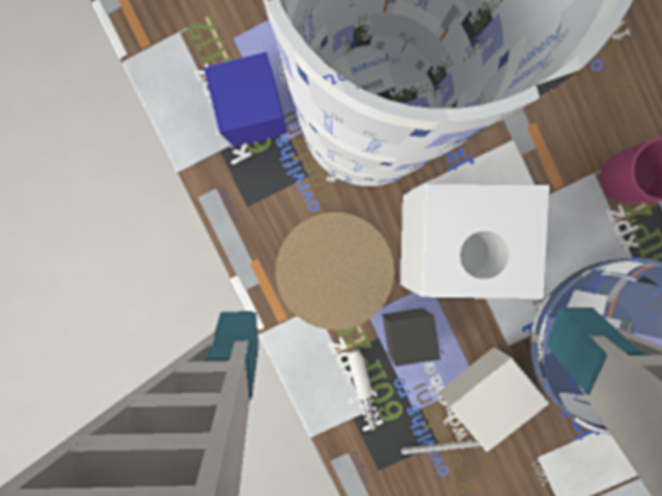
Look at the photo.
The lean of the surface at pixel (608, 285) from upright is 58 degrees.
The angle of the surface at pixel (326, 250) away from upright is 90 degrees.
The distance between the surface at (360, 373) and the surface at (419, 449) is 0.087 m.
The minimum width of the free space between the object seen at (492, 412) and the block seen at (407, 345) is 0.035 m.
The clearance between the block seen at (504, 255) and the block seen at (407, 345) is 0.020 m.
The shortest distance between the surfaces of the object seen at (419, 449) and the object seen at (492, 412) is 0.007 m.
